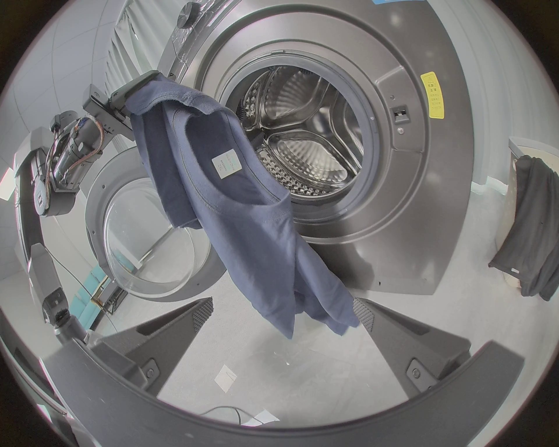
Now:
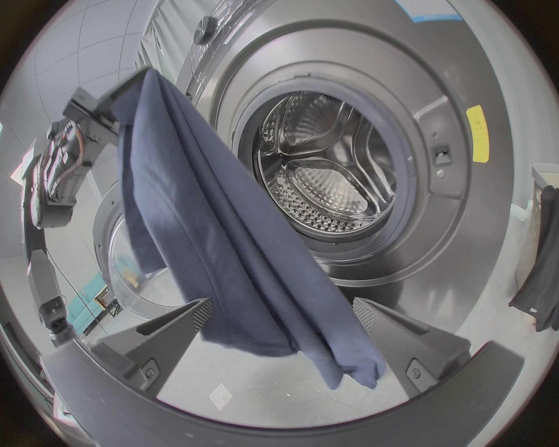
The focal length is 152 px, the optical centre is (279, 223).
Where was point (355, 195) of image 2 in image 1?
[336, 166]
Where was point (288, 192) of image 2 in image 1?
[272, 165]
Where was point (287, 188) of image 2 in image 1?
[270, 161]
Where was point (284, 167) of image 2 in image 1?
[266, 140]
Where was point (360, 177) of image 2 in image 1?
[340, 147]
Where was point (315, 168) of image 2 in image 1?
[296, 140]
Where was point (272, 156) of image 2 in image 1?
[253, 131]
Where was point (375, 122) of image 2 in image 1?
[341, 89]
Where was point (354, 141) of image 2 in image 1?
[331, 113]
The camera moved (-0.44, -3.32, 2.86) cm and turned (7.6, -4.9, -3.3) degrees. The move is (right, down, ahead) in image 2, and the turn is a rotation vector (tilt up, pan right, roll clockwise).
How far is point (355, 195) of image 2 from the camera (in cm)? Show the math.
Same point in image 1: (336, 166)
Lens distortion: small
Without the rotation = (336, 166) rotated by (-7.6, 4.9, 3.3) degrees = (351, 190)
Parallax in y = 190 - 195 = -5 px, too small to triangulate
Depth by eye ~ 47.6 cm
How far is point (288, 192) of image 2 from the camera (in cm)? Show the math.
Same point in image 1: (272, 165)
Lens distortion: small
Without the rotation = (272, 165) rotated by (-7.6, 4.9, 3.3) degrees = (288, 187)
Parallax in y = 187 - 192 = -5 px, too small to triangulate
Depth by eye ~ 58.5 cm
